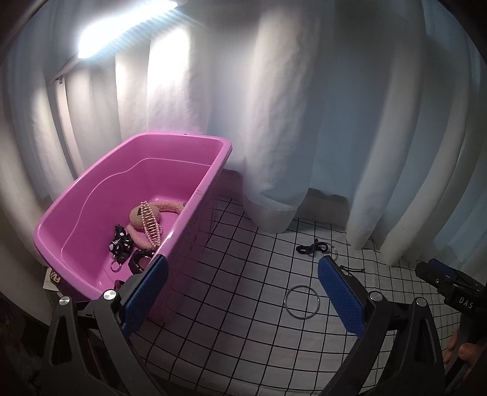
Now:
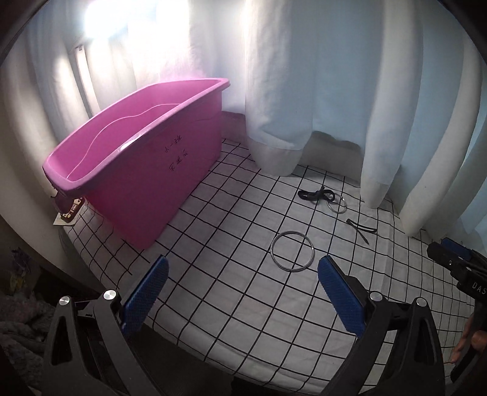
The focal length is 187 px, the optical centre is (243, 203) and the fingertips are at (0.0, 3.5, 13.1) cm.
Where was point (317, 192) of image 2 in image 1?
[312, 245]
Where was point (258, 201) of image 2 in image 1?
[264, 262]
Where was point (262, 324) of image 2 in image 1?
[292, 364]
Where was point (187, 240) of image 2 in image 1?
[208, 309]
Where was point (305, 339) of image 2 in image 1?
[326, 366]
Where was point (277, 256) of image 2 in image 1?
[291, 309]
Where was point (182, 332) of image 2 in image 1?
[229, 387]
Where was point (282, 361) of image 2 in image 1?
[314, 387]
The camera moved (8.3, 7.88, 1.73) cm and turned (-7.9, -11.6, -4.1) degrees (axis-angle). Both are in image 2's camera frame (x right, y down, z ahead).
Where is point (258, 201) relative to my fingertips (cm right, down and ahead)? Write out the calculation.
Match in image 1: (264, 262)
Lens distortion: small
Without the rotation = (264, 262) rotated by (7.9, 11.6, 4.1) degrees = (299, 239)
Disparity in x = 299 - 258 = 41 px
Pixels from centre = 299 - 243 = 56 px
Depth = (focal length × move right - pixels from centre × move ahead) / disparity = (187 × 8.3 - 56 × 1.73) / 41 = (1552.1 - 96.88) / 41 = 1455.22 / 41 = 35.5 cm
Right of the camera ≈ 3.0 cm
Down from the camera ≈ -0.3 cm
Offset = (right, down, depth) - fingertips = (3.0, -0.3, 35.5) - (0.0, 3.5, 13.1) = (3.0, -3.8, 22.4) cm
Between the fingers? no
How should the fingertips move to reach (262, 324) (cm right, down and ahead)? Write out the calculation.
Match in image 1: (292, 364)
Lens distortion: too large to triangulate
Estimated depth ≈ 21.4 cm
Right of the camera ≈ 2.6 cm
Down from the camera ≈ 16.5 cm
Offset = (right, down, depth) - fingertips = (2.6, 16.5, 21.4) - (0.0, 3.5, 13.1) = (2.6, 13.0, 8.3) cm
Between the fingers? no
